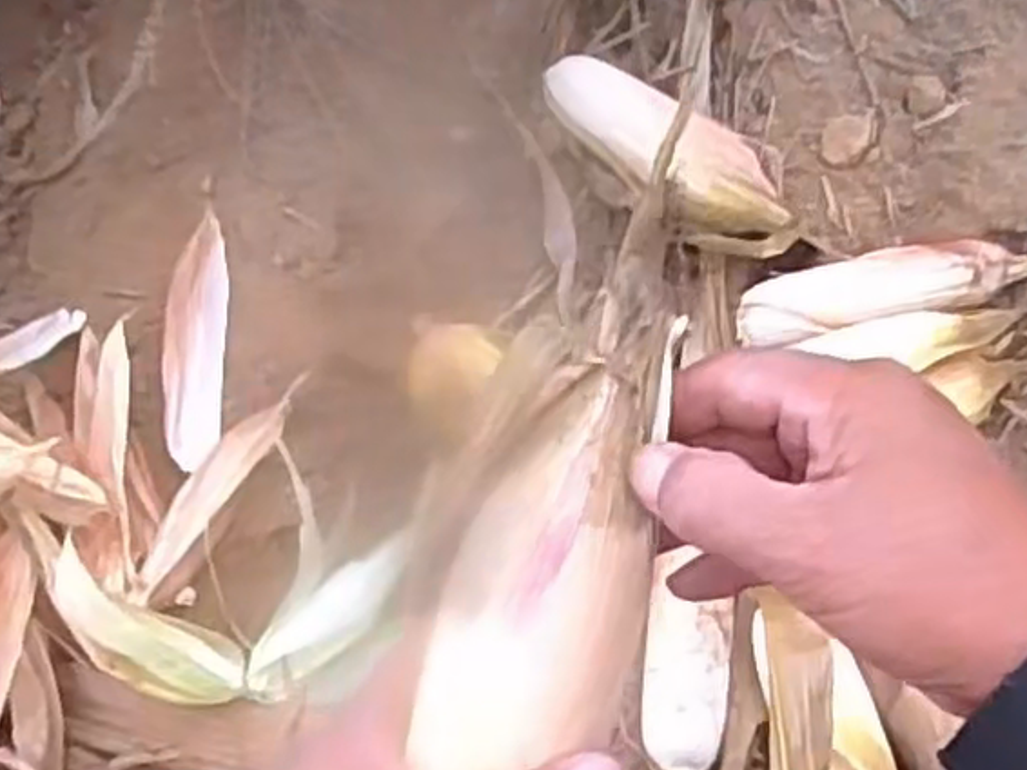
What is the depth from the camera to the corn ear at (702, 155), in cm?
89.1
